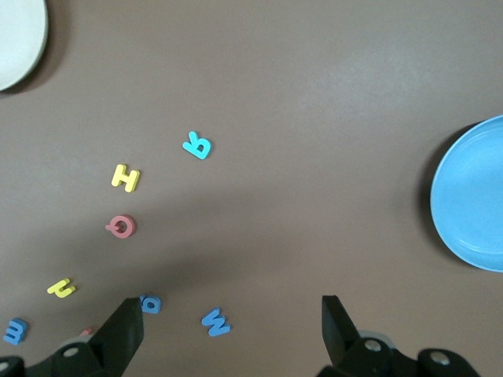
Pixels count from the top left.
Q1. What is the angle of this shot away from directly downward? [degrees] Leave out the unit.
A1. 9

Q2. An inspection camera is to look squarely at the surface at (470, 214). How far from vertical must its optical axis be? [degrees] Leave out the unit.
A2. 2

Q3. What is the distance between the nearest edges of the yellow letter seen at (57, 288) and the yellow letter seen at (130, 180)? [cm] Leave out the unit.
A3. 16.4

